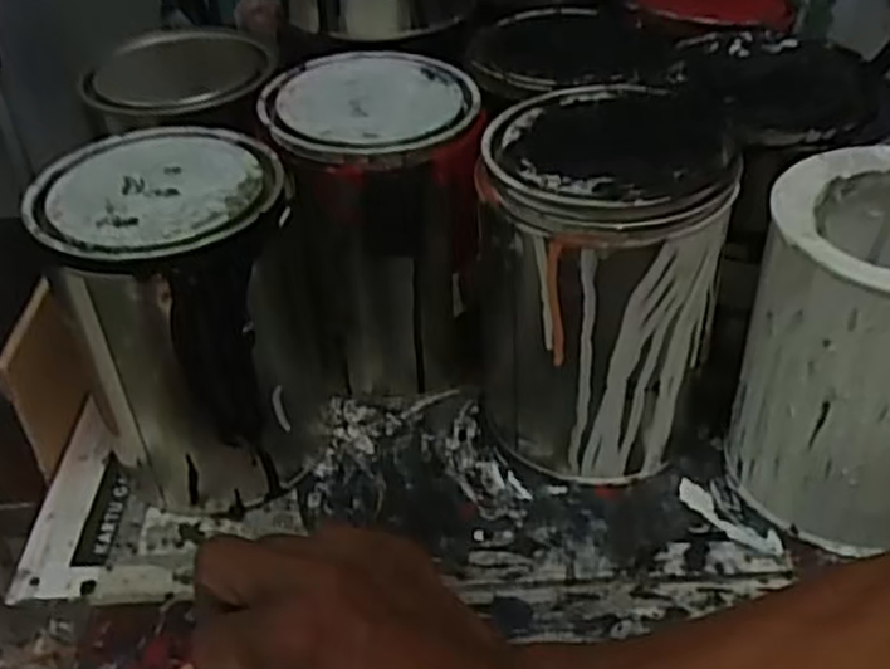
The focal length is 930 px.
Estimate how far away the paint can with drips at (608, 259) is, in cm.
43.5
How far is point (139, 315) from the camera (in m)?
0.384
